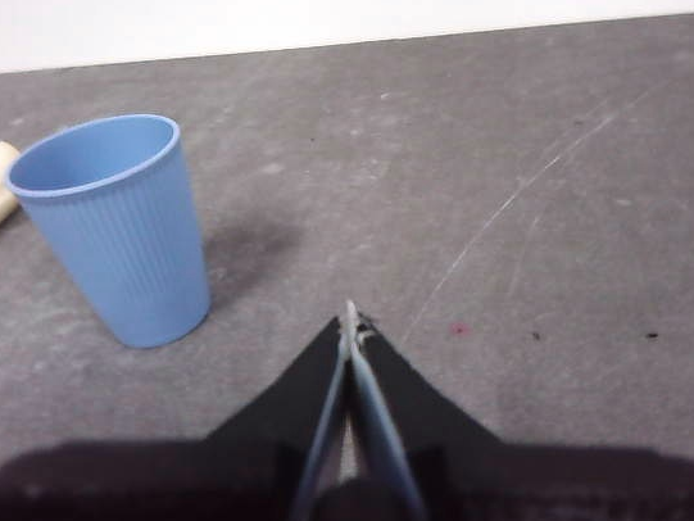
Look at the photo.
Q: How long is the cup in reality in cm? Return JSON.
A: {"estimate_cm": 12.3}
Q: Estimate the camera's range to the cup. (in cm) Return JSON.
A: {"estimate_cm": 25.0}
